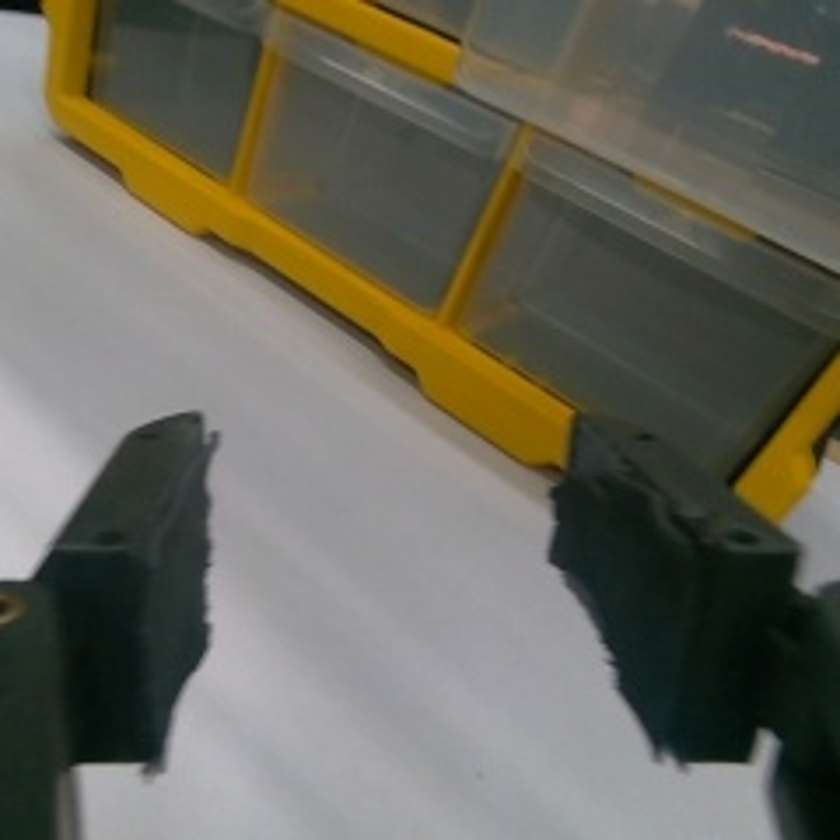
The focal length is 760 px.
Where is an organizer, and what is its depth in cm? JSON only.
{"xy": [379, 148], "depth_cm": 29.8}
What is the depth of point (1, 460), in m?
0.210
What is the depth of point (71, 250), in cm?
31.8
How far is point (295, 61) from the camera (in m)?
0.299
